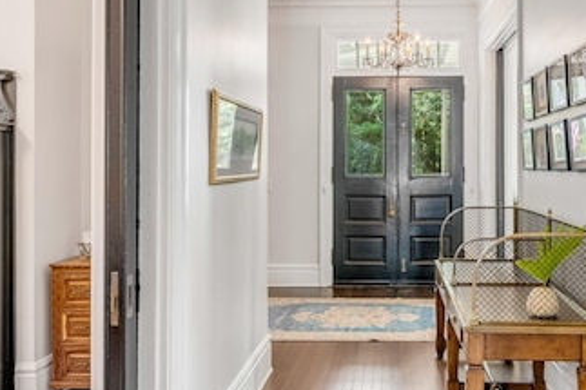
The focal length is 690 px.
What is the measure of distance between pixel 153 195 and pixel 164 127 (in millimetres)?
240

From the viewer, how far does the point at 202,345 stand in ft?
9.63

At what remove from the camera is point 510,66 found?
6263 millimetres

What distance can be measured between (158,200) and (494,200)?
4772 millimetres

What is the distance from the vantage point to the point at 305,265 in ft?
24.5

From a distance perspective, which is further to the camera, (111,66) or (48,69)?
(48,69)

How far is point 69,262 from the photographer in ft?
13.3

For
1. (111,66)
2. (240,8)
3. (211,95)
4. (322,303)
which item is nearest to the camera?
(111,66)

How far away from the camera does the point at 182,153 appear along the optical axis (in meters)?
2.60

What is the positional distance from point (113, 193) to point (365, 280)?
17.2 feet

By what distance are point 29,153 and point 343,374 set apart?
89.5 inches

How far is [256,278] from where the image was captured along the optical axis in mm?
4143

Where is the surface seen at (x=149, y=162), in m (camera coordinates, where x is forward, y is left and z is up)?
(2.48, 0.50, 0.12)

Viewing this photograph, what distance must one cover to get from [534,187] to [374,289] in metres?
3.08

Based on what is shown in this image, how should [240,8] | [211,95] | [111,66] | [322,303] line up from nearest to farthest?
[111,66], [211,95], [240,8], [322,303]

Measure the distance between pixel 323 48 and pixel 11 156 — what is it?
4114mm

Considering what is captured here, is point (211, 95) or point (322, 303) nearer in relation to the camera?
point (211, 95)

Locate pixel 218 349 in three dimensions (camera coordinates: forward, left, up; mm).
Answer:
(3217, 330, -699)

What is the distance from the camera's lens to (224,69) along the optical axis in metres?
3.27

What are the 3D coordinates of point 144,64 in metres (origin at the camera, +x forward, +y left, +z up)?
(2.46, 0.52, 0.46)

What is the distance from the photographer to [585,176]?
10.5 ft

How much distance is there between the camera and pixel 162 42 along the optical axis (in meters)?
2.46
